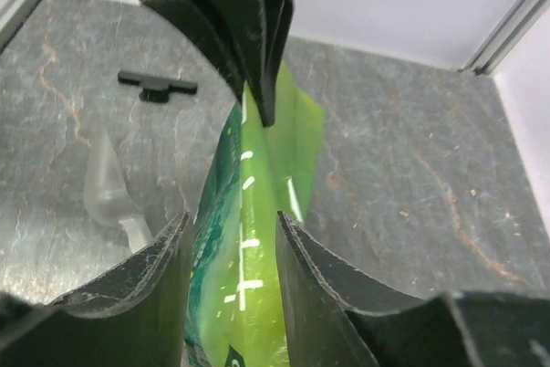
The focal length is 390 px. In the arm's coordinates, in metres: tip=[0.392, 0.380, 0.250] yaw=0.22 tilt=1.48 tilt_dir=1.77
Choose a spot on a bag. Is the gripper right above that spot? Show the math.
Bag: at (258, 184)
Where the gripper would land: (185, 346)
Offset right in the image ~ 0.020 m
Offset up in the image ~ 0.042 m
Image right, in the arm's axes = (cos(yaw), sin(yaw)) = (cos(0.22), sin(0.22)) = (0.976, 0.218)
Image up, in the arm's axes = (-sin(yaw), cos(yaw)) = (-0.218, 0.976)
Move = offset right * image right + offset up * image up = 0.020 * (0.976, 0.218) + 0.042 * (-0.218, 0.976) = (0.010, 0.045) m
Target = tip + move = (0.392, 0.380) + (0.010, 0.045) = (0.402, 0.425) m
Length of the move = sqrt(0.010**2 + 0.045**2) = 0.046 m
Lined up (within 0.02 m)? 0.046 >= 0.02, so no
